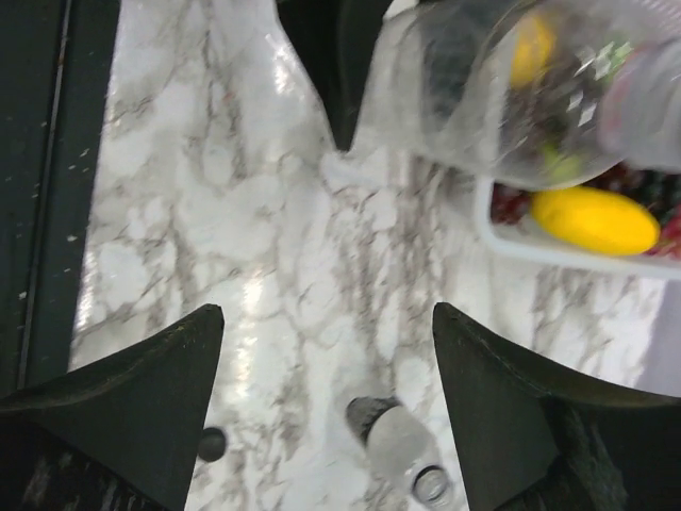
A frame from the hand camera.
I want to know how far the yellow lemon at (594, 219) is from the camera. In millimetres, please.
about 375 mm
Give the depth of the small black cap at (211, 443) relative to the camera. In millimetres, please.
about 388 mm
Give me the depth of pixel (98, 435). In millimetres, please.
about 74 mm
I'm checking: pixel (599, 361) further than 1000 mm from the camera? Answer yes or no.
no
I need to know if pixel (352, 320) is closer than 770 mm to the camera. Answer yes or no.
yes
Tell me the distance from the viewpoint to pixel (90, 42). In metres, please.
about 0.329 m
